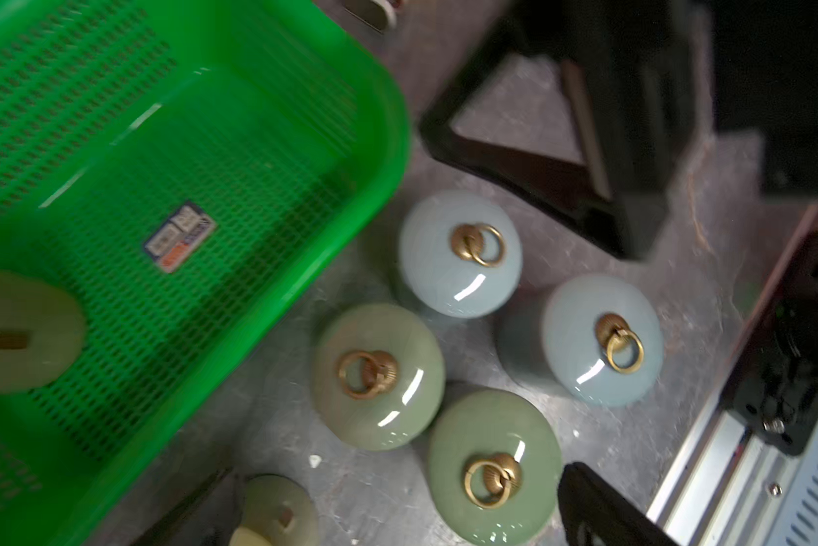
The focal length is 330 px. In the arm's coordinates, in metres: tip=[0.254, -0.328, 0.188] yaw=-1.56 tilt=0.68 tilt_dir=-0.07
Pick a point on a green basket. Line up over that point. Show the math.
Green basket: pixel (110, 109)
Going straight down, the gripper lands at: (390, 425)
Gap right in the image ≈ -0.234 m
Gap up in the image ≈ 0.229 m
Image right, in the arm's axes = (cos(yaw), sin(yaw)) = (cos(-1.56), sin(-1.56)) = (0.011, -1.000)
Image up, in the arm's axes = (-sin(yaw), cos(yaw)) = (1.000, 0.011)
Move = gap right × image right + gap up × image up = -0.234 × (0.011, -1.000) + 0.229 × (1.000, 0.011) = (0.226, 0.237) m
Goal = tip + move = (0.254, -0.328) + (0.226, 0.237) = (0.480, -0.091) m
Distance to move = √(0.226² + 0.237²) = 0.327 m
Lined up before moving (within 0.02 m)? 0.327 ≥ 0.02, so no
